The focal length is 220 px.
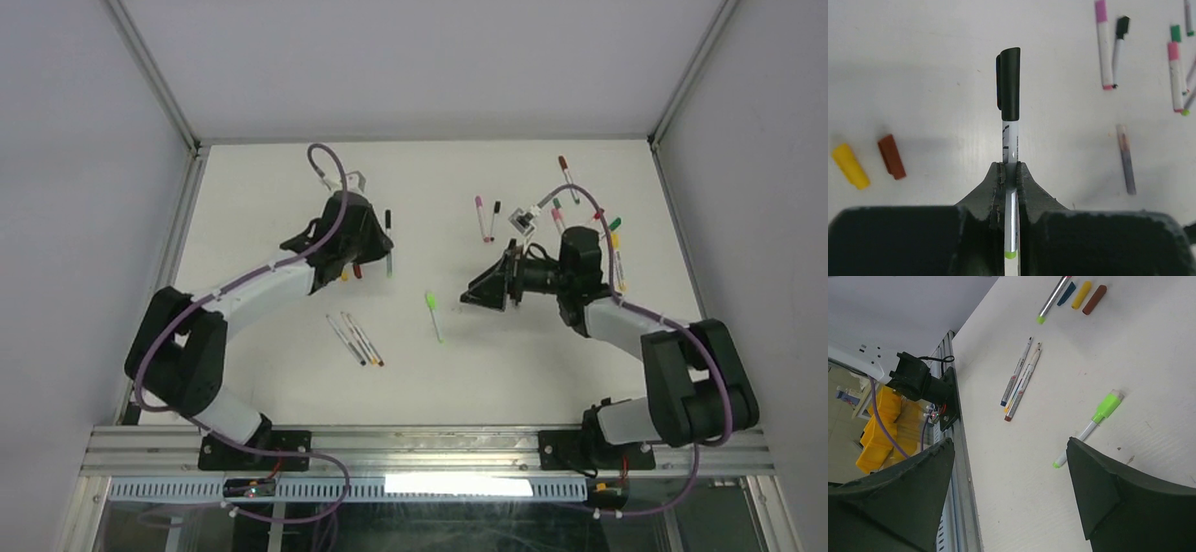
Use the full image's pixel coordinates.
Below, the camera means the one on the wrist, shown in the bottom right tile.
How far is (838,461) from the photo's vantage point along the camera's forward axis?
2.34 m

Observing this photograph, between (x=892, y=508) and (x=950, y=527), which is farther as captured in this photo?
(x=950, y=527)

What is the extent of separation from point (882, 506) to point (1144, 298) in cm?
33.2

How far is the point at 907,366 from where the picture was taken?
480 millimetres

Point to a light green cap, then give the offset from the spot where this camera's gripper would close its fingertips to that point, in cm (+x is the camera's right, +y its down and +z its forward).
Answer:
(1107, 407), offset (10.4, -2.7, 9.4)

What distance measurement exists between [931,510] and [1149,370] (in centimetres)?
24.3

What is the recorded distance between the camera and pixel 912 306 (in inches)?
27.10

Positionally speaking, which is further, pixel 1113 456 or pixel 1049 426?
pixel 1049 426

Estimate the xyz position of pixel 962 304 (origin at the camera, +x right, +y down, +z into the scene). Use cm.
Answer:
(-16.3, -35.9, 71.8)

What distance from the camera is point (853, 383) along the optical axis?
2524 mm

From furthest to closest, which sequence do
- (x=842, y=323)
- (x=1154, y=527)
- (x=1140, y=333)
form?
1. (x=842, y=323)
2. (x=1140, y=333)
3. (x=1154, y=527)

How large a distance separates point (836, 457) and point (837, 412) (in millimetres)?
558

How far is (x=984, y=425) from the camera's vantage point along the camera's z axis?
1.374 ft

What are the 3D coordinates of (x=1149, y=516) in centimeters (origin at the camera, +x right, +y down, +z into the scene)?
(3.8, 2.8, 6.1)

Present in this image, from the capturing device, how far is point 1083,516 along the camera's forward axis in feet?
0.38

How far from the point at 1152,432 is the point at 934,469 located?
201 mm

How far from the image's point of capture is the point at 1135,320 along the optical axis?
0.27 metres

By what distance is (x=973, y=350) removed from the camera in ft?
1.85
